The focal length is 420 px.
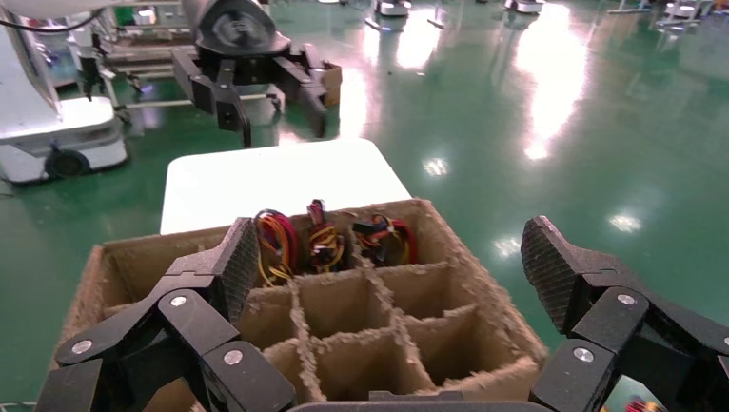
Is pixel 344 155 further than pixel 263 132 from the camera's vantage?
No

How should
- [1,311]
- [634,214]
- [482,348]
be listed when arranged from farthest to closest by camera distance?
[634,214] → [1,311] → [482,348]

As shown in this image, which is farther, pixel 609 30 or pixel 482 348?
pixel 609 30

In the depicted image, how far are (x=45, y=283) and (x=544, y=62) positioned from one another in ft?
15.618

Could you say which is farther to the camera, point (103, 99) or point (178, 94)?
point (178, 94)

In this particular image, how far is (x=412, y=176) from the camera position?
2589mm

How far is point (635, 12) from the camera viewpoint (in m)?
6.866

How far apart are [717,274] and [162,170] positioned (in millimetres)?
3036

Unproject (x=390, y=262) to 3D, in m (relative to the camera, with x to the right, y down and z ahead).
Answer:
(0.033, 0.071, 0.528)

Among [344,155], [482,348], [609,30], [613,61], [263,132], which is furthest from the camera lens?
[609,30]

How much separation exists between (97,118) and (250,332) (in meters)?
2.385

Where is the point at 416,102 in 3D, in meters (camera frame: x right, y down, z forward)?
(0.436, -0.876, 3.506)

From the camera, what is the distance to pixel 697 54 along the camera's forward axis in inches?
197.57

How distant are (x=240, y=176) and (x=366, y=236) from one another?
656 mm

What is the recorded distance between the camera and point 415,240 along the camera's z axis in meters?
0.549

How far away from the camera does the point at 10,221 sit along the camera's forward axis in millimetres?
2088

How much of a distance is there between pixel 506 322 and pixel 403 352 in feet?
0.333

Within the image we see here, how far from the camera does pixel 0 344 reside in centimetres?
152.9

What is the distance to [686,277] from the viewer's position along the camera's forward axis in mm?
1989

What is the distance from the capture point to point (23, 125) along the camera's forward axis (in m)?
2.154

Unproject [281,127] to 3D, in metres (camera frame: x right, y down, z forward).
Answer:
(-0.602, -0.570, 2.991)

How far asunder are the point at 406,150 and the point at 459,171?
1.305 feet

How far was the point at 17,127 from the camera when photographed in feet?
7.038
